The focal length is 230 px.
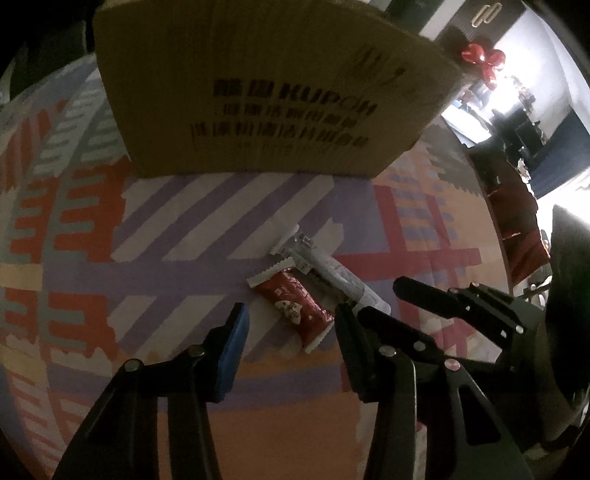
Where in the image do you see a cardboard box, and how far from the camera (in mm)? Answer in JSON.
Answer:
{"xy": [258, 92], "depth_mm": 105}

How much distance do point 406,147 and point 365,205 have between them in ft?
0.231

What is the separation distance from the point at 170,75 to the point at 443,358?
0.660 feet

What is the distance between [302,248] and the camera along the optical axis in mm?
162

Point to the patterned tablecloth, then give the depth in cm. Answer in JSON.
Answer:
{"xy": [184, 273], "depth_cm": 14.9}

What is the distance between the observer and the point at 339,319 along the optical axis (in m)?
0.110

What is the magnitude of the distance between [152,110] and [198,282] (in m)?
0.119

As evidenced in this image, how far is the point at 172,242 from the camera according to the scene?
0.152m

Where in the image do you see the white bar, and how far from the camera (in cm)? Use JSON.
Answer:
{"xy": [331, 273], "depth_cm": 16.2}

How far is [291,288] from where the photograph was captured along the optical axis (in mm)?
148

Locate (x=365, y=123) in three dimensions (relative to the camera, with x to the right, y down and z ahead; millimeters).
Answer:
(53, -92, 139)

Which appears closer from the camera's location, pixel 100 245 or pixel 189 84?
pixel 189 84

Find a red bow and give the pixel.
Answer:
(483,60)

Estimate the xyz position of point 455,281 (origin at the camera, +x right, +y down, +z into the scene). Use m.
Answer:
(0.197, 0.036, 0.221)

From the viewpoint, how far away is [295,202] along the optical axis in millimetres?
190

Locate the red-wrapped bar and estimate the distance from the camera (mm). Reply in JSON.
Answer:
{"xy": [295, 306], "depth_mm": 144}

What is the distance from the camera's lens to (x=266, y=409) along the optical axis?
0.134 metres

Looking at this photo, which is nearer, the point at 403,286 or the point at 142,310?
the point at 142,310

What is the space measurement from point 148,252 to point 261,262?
0.088m

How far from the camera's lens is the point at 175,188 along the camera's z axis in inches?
6.48

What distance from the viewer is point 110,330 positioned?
0.119m

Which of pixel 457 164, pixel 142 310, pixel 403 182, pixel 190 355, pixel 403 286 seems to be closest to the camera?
pixel 190 355
